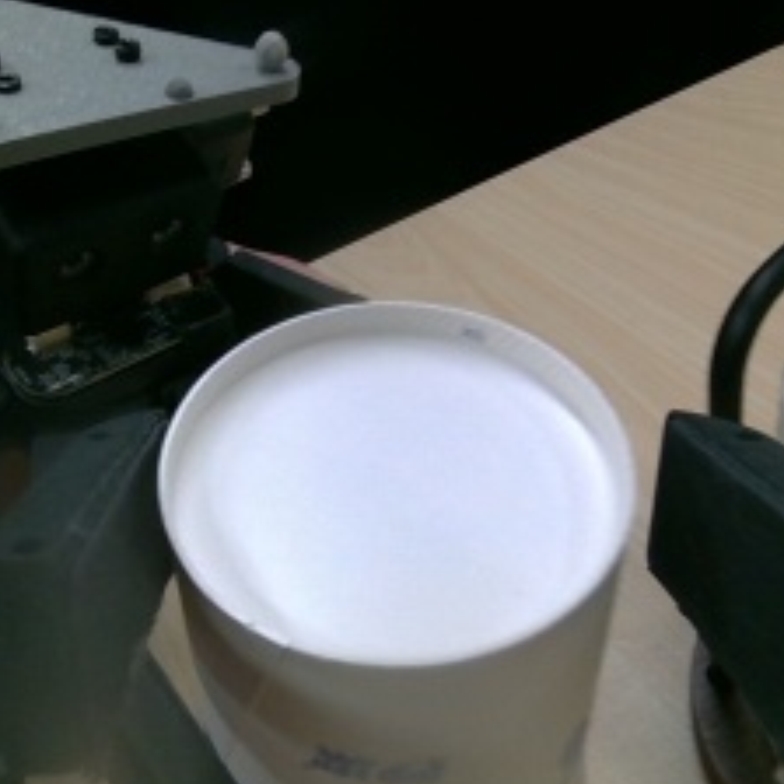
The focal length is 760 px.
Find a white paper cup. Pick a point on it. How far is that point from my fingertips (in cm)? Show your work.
Where the fingertips would meet: at (405, 456), depth ≈ 11.2 cm
White paper cup: at (400, 467), depth ≈ 8.6 cm
Ahead = object depth - fingertip depth = 8.6 - 11.2 = -2.6 cm
Right of the fingertips ≈ -0.3 cm
Down from the fingertips ≈ 0.0 cm
Straight-line distance = √(ahead² + right² + down²) = √((-2.6)² + (-0.3)² + 0.0²) = 2.6 cm
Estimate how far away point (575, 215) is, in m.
0.440
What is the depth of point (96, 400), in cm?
15.1
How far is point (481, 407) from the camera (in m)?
0.092
